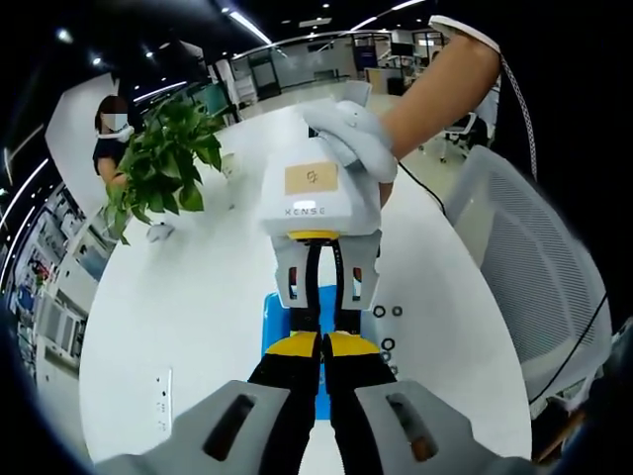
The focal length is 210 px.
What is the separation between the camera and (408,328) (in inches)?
10.06

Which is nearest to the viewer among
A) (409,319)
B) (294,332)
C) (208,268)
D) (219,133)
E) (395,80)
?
(294,332)

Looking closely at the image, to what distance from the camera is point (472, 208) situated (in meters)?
0.327

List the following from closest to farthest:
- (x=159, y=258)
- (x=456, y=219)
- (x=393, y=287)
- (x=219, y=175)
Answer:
1. (x=393, y=287)
2. (x=456, y=219)
3. (x=159, y=258)
4. (x=219, y=175)

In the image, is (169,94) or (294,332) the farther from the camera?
(169,94)

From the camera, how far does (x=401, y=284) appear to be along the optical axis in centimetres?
30.3

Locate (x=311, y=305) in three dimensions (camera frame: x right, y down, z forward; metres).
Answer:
(-0.008, 0.053, 0.164)

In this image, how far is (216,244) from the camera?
1.470ft

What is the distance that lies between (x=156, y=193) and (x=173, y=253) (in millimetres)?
191

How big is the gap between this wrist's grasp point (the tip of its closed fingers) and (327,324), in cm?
17.9

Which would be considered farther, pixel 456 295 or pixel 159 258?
pixel 159 258

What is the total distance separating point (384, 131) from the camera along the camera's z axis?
94mm

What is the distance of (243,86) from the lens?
472.0 centimetres

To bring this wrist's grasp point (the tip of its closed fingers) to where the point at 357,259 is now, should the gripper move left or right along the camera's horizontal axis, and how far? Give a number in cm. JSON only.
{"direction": "right", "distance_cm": 2.4}

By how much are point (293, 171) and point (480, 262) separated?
0.408 m

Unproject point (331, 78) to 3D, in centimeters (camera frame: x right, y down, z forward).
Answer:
(34.0, -478.0, 487.5)

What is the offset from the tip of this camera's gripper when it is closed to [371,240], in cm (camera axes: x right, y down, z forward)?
(3.4, -5.7, 3.7)

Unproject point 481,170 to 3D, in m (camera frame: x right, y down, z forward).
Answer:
(0.295, -0.126, 0.284)

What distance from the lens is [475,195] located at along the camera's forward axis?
314 millimetres

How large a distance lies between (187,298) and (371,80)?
16.991ft

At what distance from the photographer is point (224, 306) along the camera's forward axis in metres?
0.336

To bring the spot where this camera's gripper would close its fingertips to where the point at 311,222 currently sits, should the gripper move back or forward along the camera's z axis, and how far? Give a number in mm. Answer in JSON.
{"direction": "back", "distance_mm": 19}

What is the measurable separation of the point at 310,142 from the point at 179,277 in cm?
46.2

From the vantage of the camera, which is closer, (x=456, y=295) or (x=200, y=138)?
(x=456, y=295)

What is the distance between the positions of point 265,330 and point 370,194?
213 millimetres

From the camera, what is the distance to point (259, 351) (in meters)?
0.273

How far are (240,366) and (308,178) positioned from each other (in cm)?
29.8
